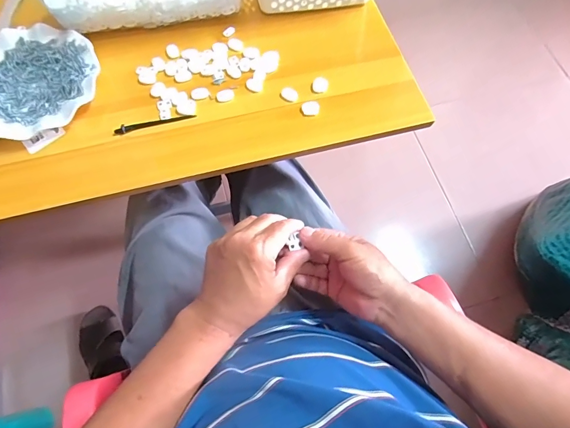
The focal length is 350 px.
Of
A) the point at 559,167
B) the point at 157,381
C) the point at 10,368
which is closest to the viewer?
the point at 157,381

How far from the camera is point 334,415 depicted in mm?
258

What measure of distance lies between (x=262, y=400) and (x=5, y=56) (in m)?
0.560

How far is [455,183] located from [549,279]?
0.329 meters

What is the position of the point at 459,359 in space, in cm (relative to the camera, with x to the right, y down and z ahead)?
(16.3, 13.6, 33.1)

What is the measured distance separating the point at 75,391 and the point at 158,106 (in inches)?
13.91

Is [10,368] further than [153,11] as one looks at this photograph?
Yes

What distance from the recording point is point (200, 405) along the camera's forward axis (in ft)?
1.009

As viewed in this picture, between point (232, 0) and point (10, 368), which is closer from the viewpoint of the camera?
point (232, 0)

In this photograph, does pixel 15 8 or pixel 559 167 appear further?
pixel 559 167

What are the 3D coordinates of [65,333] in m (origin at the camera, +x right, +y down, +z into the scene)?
(-0.515, 0.281, 0.827)

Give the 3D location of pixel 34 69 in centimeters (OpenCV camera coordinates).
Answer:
(-34.5, -19.8, 48.5)

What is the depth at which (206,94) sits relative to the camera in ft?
1.601

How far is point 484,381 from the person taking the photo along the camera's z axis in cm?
32.3

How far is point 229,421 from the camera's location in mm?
280

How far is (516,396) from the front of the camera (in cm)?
31.2

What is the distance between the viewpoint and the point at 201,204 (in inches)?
21.02

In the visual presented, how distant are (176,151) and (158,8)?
0.206 m

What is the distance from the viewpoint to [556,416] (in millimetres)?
299

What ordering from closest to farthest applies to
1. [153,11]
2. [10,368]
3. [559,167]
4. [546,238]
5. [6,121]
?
[6,121] → [153,11] → [546,238] → [10,368] → [559,167]

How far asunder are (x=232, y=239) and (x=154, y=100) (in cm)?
26.4

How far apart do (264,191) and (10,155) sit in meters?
0.336

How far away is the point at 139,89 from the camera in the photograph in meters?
0.489
